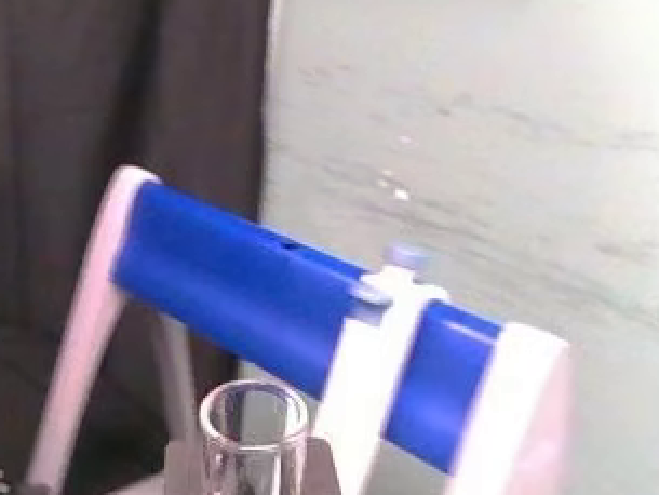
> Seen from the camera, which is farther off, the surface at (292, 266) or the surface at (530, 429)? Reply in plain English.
Out of the surface at (292, 266) and the surface at (530, 429), the one further from the camera is the surface at (292, 266).
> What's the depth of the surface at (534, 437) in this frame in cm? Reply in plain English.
The estimated depth of the surface at (534, 437) from the camera is 38.6 centimeters.
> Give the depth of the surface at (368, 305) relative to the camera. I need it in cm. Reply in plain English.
Seen from the camera, the surface at (368, 305) lies at a depth of 38.7 centimeters.
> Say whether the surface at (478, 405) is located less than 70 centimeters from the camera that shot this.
Yes.
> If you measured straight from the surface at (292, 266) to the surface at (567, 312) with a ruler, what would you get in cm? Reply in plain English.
The vector from the surface at (292, 266) to the surface at (567, 312) has a length of 43.8 centimeters.
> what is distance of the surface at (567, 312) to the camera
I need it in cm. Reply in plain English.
From the lens, the surface at (567, 312) is about 82.5 centimeters away.
